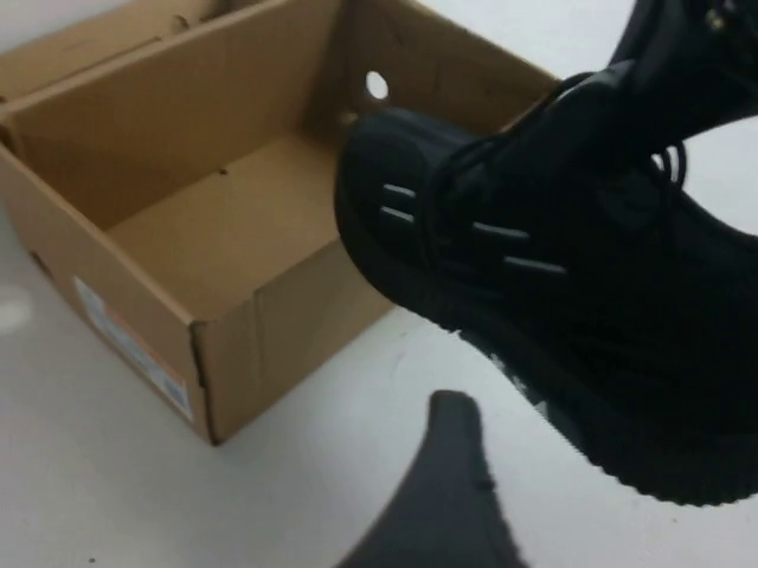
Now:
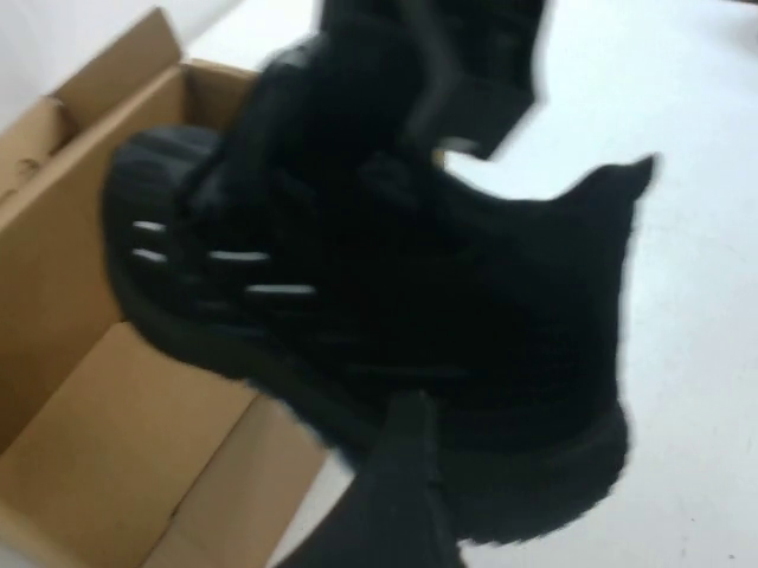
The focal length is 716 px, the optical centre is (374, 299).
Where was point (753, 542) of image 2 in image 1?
[698, 524]
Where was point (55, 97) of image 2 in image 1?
out of view
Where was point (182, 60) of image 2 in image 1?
out of view
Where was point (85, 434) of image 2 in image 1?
[162, 248]
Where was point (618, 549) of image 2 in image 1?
[582, 489]
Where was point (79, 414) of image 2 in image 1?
[161, 231]
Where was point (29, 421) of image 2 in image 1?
[116, 221]
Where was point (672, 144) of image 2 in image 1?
[739, 196]
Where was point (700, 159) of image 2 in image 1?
out of view
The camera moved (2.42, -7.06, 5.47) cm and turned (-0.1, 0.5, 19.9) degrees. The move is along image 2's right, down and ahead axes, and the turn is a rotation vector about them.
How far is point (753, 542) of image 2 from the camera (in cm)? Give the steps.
In image 1: (698, 524)
Lens distortion: small
With the camera's turn undone = (698, 524) rotated by (0.1, -0.5, -19.9) degrees = (747, 400)
Shift in y = 400 - 542 = -142 px
Pixels from centre = 400 - 299 = 101 px
Depth = (focal length * move down - pixels from centre * move ahead) / shift = (716 * (-7.06) - 101 * 5.47) / (-142) = (-5054.96 - 552.47) / (-142) = -5607.43 / (-142) = 39.5 cm
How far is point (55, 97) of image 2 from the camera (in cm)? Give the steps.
In image 1: out of view, so can't triangulate
Depth by eye: about 64.0 cm
